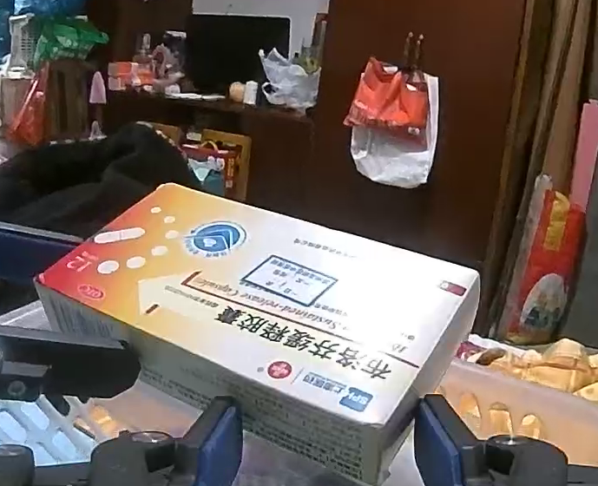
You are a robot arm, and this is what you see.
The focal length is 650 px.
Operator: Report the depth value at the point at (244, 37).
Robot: Around 298.6 centimeters.
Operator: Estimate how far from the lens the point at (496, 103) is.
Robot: Around 223.1 centimeters.
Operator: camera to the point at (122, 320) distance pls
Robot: Around 17.7 centimeters.
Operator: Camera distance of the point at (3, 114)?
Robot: Around 285.6 centimeters.
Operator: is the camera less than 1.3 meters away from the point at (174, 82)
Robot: No.
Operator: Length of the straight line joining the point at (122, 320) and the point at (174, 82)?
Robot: Around 304.1 centimeters.
